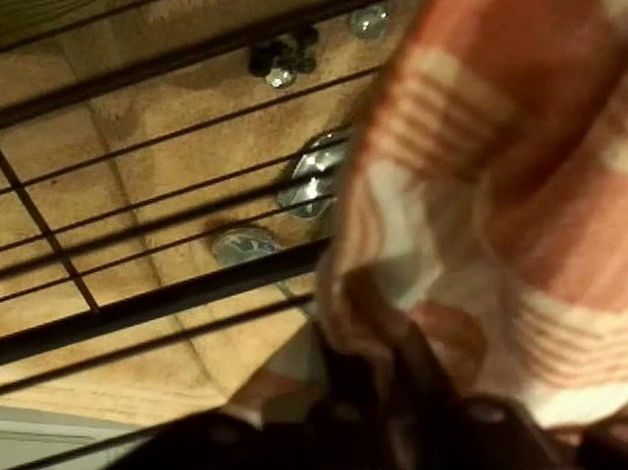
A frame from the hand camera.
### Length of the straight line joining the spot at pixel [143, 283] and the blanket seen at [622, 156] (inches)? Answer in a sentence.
The distance of the spot at pixel [143, 283] from the blanket seen at [622, 156] is about 19.6 inches.

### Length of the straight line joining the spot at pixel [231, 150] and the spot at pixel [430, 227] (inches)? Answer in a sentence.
The distance of the spot at pixel [231, 150] from the spot at pixel [430, 227] is about 15.2 inches.

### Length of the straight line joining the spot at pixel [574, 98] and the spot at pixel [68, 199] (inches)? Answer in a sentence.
The distance of the spot at pixel [574, 98] from the spot at pixel [68, 199] is about 17.2 inches.

